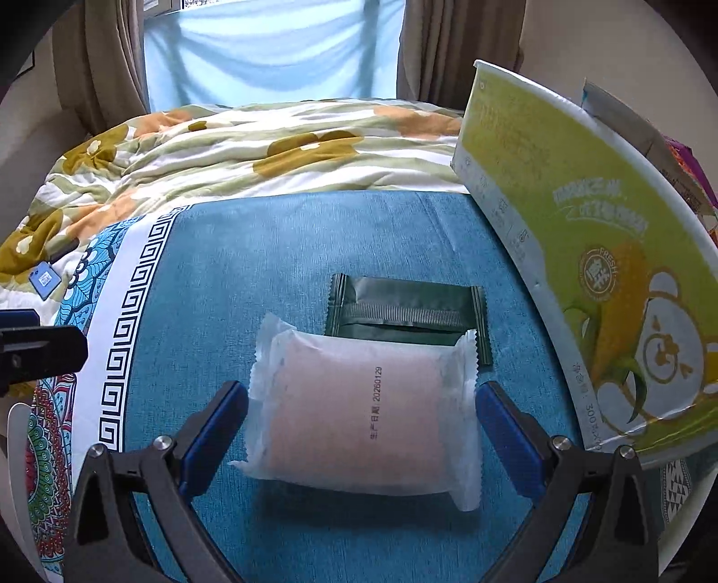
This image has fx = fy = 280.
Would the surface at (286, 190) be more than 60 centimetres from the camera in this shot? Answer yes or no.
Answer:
No
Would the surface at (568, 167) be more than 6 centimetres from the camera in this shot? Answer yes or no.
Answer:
Yes
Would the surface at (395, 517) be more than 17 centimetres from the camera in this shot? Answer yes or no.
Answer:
No
